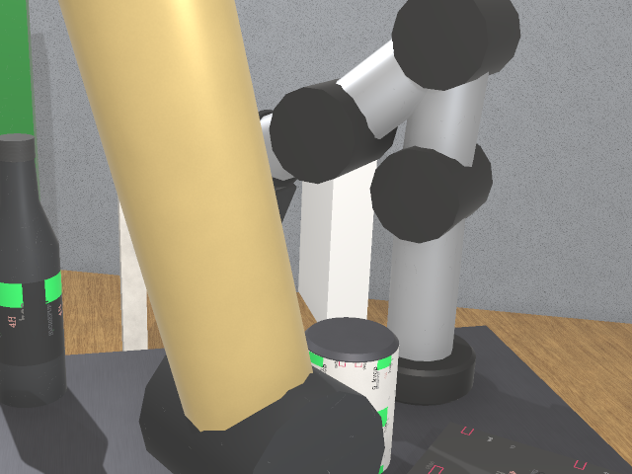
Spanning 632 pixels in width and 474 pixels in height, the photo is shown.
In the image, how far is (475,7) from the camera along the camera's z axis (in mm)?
681

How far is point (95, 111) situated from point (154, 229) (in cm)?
5.2

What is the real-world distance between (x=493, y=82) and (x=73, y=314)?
1506 mm

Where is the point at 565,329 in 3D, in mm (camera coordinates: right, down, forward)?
(804, 298, 2867)

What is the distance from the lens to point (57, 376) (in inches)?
30.59

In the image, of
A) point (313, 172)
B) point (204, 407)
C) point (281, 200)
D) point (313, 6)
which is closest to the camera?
point (204, 407)

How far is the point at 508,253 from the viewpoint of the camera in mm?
2920

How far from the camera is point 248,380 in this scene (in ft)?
1.290

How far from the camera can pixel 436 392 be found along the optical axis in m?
0.792

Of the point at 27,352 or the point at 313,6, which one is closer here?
the point at 27,352

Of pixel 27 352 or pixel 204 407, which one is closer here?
pixel 204 407

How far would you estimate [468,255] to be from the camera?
9.653 ft

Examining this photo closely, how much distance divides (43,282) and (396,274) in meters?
0.304

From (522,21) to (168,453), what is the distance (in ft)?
8.121

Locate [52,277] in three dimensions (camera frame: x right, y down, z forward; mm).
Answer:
(-222, 34, 748)

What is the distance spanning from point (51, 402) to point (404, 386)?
310 millimetres

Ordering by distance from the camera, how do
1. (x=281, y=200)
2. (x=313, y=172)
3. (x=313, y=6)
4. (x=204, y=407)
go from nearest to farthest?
(x=204, y=407), (x=313, y=172), (x=281, y=200), (x=313, y=6)

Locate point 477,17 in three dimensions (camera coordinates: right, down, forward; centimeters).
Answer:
(12.4, -16.9, 68.3)

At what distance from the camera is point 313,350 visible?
65.4 cm

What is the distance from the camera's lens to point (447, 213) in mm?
738

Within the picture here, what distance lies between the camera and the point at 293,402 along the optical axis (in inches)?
15.73

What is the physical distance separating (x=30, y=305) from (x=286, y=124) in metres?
0.262

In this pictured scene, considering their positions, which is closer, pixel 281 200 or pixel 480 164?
pixel 480 164
